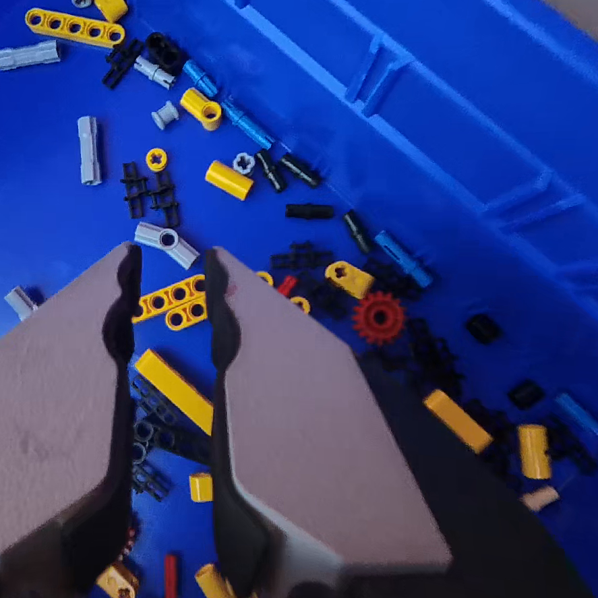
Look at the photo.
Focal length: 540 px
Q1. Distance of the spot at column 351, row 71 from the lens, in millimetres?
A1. Roughly 145mm.

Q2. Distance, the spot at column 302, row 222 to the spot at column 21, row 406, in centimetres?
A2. Roughly 13.7cm.

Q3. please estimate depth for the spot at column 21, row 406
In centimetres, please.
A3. Looks like 7.6cm.

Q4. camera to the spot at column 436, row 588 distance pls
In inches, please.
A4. Roughly 2.6in from the viewpoint.

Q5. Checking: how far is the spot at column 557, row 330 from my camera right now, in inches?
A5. I'd say 7.0in.

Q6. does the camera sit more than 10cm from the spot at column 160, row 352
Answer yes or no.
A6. yes

